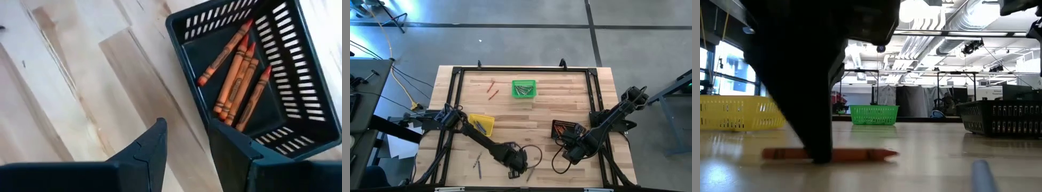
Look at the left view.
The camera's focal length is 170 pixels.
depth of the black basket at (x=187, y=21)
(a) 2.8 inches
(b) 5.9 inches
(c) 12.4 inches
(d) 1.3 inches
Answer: (b)
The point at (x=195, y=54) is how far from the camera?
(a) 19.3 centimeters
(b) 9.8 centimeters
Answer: (a)
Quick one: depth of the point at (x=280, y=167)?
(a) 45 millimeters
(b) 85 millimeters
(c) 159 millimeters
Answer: (a)
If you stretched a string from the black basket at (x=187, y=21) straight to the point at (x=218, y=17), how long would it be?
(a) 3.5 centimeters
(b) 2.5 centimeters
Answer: (a)
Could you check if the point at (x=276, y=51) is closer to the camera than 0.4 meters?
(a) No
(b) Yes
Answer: (b)
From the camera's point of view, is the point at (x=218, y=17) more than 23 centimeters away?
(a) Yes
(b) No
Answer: (b)
